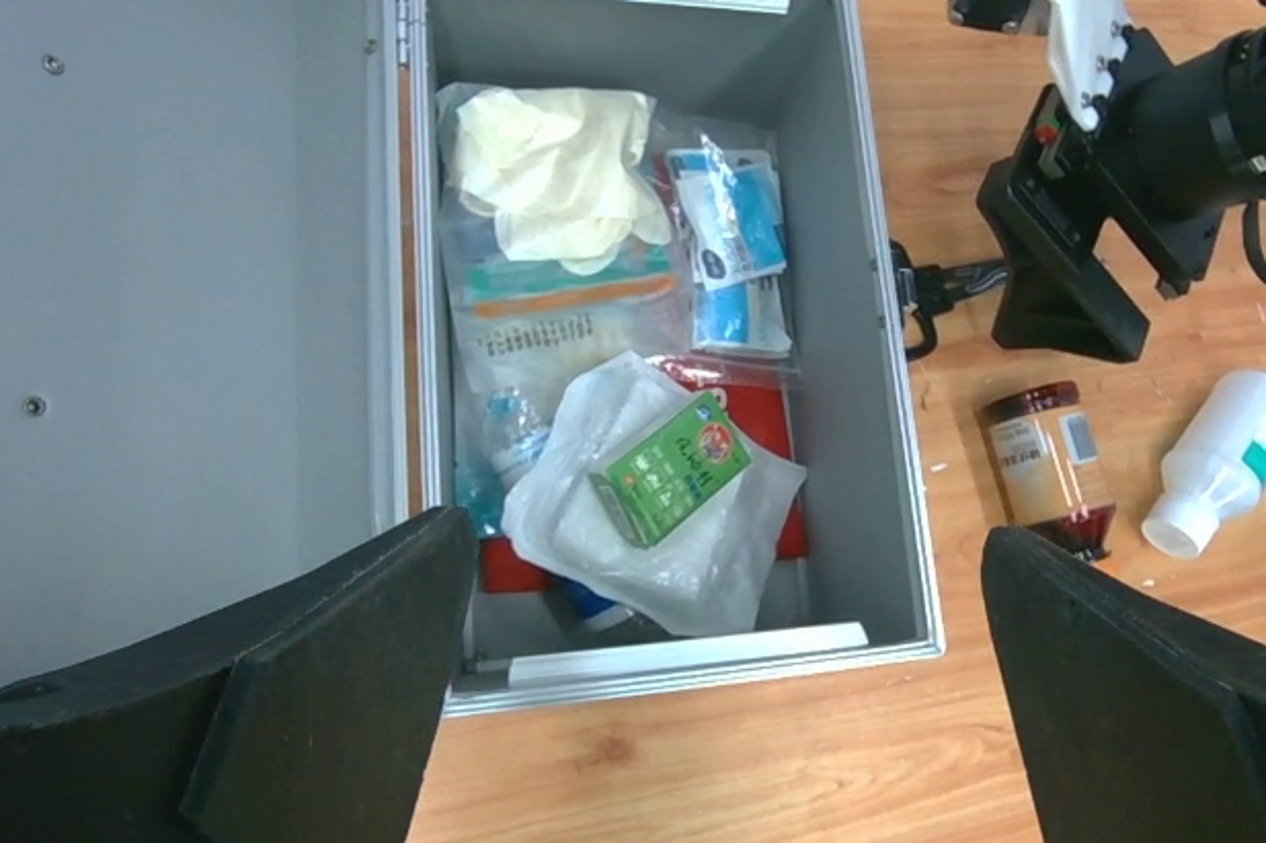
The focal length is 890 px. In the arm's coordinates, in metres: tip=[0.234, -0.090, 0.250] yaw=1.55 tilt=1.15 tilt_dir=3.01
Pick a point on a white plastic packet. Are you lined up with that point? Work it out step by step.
White plastic packet: at (690, 579)
Spot straight below the gripper: (608, 601)
Error right in the image ≈ 0.030 m
Error up in the image ≈ 0.009 m
Image right, in the arm's axes = (cos(yaw), sin(yaw)) = (cos(1.55), sin(1.55)) = (0.021, 1.000)
Image up, in the arm's axes = (-sin(yaw), cos(yaw)) = (-1.000, 0.021)
Move = error right × image right + error up × image up = 0.030 × (0.021, 1.000) + 0.009 × (-1.000, 0.021) = (-0.008, 0.030) m
Goal = tip + move = (0.234, -0.090) + (-0.008, 0.030) = (0.226, -0.060) m
Distance to move = √((-0.008)² + 0.030²) = 0.031 m
Lined up (within 0.02 m)? 0.031 ≥ 0.02, so no
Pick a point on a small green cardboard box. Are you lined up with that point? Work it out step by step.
Small green cardboard box: at (659, 476)
Spot straight below the gripper: (608, 601)
Error right in the image ≈ 0.014 m
Error up in the image ≈ 0.043 m
Image right, in the arm's axes = (cos(yaw), sin(yaw)) = (cos(1.55), sin(1.55)) = (0.021, 1.000)
Image up, in the arm's axes = (-sin(yaw), cos(yaw)) = (-1.000, 0.021)
Move = error right × image right + error up × image up = 0.014 × (0.021, 1.000) + 0.043 × (-1.000, 0.021) = (-0.043, 0.015) m
Goal = tip + move = (0.234, -0.090) + (-0.043, 0.015) = (0.191, -0.075) m
Distance to move = √((-0.043)² + 0.015²) = 0.046 m
Lined up (within 0.02 m)? 0.046 ≥ 0.02, so no
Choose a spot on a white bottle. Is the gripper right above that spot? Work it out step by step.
White bottle: at (1228, 454)
Spot straight below the gripper: (608, 601)
Error right in the image ≈ 0.292 m
Error up in the image ≈ 0.078 m
Image right, in the arm's axes = (cos(yaw), sin(yaw)) = (cos(1.55), sin(1.55)) = (0.021, 1.000)
Image up, in the arm's axes = (-sin(yaw), cos(yaw)) = (-1.000, 0.021)
Move = error right × image right + error up × image up = 0.292 × (0.021, 1.000) + 0.078 × (-1.000, 0.021) = (-0.072, 0.294) m
Goal = tip + move = (0.234, -0.090) + (-0.072, 0.294) = (0.162, 0.204) m
Distance to move = √((-0.072)² + 0.294²) = 0.303 m
Lined up (within 0.02 m)? 0.303 ≥ 0.02, so no
